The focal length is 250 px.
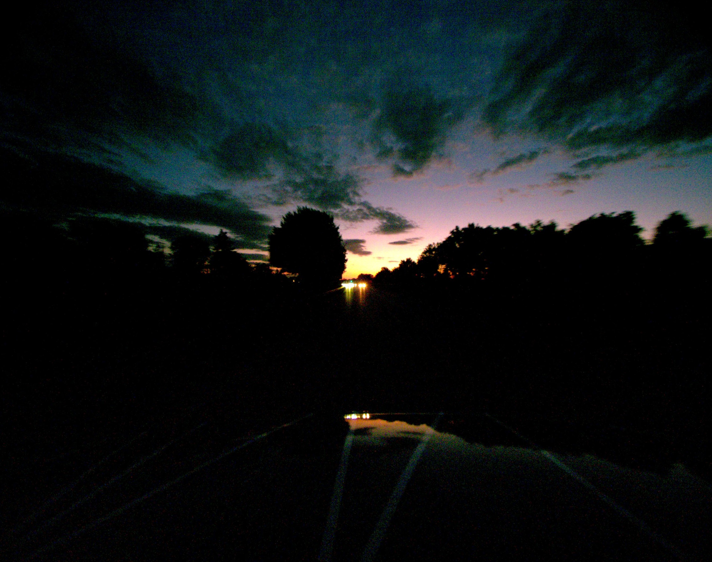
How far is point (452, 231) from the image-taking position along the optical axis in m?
51.5

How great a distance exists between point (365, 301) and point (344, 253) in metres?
32.7

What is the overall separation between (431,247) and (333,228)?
1392 inches

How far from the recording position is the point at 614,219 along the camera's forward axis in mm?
39611

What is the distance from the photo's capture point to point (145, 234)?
4008 cm

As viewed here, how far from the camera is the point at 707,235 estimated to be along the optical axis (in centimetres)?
2501

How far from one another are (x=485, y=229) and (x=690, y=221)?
806 inches

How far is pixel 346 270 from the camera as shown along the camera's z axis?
67137mm

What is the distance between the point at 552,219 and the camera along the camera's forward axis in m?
28.9

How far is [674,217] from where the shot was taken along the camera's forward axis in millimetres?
26310

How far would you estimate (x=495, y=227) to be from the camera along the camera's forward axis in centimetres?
4076

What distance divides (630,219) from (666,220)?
45.5 ft

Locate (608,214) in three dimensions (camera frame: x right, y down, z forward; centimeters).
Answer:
(4561, -1200, 4541)

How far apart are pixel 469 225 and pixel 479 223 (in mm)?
3309

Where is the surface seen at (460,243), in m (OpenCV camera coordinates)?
(20.12, -7.17, 48.22)

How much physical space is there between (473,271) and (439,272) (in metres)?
14.0

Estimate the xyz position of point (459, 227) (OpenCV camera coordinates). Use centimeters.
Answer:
(2079, -1068, 5049)

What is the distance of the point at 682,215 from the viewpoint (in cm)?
2598
